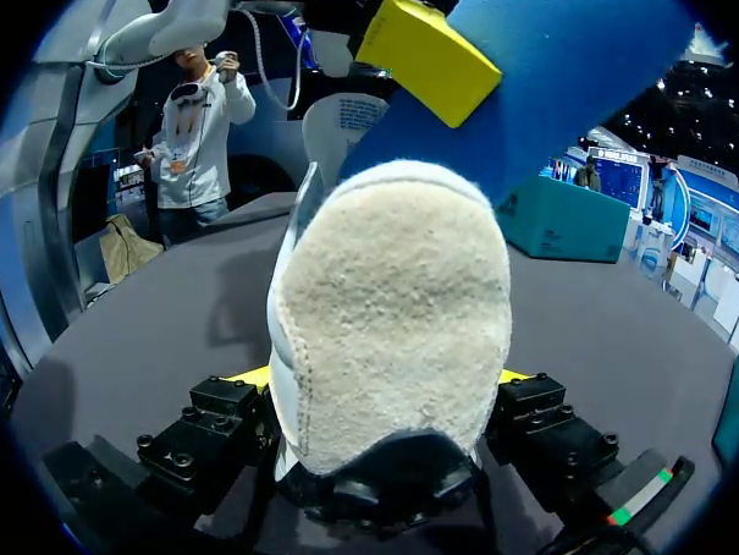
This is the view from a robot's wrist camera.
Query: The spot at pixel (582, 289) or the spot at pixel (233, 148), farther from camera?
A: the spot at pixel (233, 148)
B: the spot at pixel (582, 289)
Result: A
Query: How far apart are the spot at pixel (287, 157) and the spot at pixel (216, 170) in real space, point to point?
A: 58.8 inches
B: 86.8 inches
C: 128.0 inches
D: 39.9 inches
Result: A
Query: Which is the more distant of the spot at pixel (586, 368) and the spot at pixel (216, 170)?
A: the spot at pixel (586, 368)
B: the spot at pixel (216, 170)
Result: B
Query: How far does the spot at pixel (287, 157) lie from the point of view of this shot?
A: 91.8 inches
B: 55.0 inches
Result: A
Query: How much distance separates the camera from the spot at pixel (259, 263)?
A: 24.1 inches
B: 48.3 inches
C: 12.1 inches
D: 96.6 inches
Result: C
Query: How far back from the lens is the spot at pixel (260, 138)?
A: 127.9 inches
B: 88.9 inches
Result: B
